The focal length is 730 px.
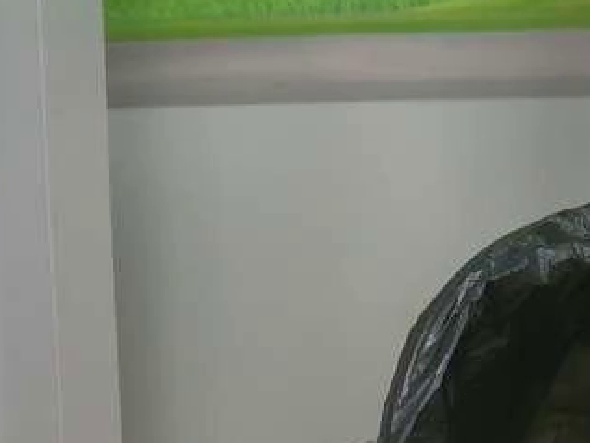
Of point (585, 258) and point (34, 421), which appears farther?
point (34, 421)

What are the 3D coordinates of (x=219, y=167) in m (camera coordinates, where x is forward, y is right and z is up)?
(0.989, -0.098, 0.069)

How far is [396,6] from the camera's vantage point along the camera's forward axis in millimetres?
959

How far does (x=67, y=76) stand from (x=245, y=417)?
0.534 m

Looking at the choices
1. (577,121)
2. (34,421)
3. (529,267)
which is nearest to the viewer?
(529,267)

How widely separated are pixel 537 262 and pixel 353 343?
0.772m

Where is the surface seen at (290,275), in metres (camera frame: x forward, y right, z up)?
(0.981, -0.005, -0.074)

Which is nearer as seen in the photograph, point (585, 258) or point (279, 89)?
point (585, 258)

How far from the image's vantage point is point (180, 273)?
0.998 metres

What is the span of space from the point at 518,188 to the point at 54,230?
594 mm

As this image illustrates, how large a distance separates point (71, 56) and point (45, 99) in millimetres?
74

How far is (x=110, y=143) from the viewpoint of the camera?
100.5 cm

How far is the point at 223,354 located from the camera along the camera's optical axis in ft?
3.258

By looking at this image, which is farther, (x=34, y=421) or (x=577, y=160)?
(x=577, y=160)

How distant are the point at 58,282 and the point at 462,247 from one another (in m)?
0.534

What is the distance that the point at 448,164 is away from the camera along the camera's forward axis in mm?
955

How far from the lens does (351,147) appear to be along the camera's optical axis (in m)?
0.969

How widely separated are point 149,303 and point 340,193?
299 millimetres

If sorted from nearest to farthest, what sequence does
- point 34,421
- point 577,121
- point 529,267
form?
point 529,267
point 34,421
point 577,121

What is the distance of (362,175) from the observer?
0.968 metres

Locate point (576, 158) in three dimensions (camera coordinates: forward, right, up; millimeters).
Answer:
(937, 366, 82)

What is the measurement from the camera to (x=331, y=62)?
3.182ft

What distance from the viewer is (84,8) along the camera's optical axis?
0.696 meters
